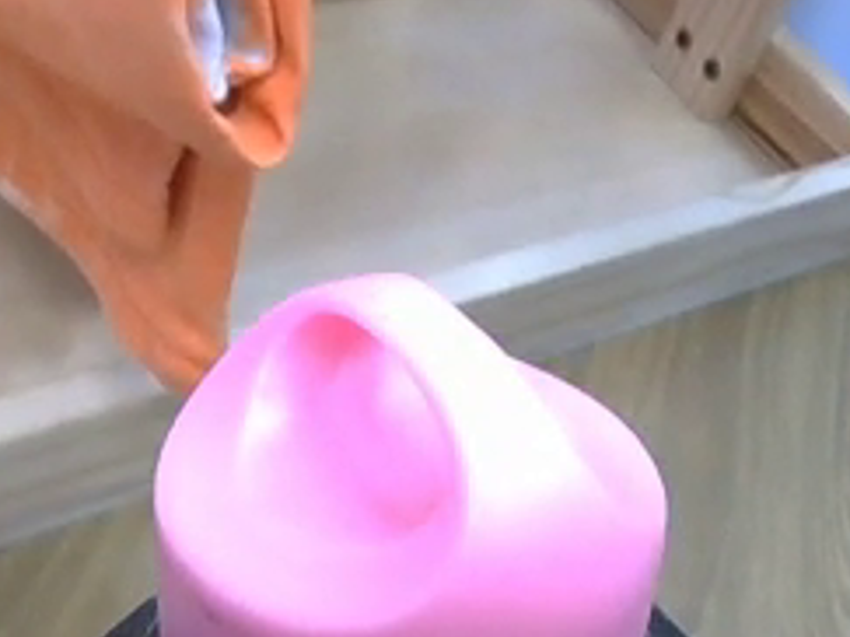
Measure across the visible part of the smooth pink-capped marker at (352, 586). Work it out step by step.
True size ~ 4.0 cm
Edge pixels: (162, 586), (652, 586)
Apparent size = 652 - 162 = 490 px
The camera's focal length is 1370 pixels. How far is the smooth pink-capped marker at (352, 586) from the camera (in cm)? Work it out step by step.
Distance = focal length * true size / apparent size = 1370 * 4.0 / 490 = 11.2 cm
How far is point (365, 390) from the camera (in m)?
0.115
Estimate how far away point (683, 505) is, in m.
0.510
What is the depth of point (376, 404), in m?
0.115
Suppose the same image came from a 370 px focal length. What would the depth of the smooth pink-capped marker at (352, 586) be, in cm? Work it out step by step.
Distance = focal length * true size / apparent size = 370 * 4.0 / 490 = 3.0 cm
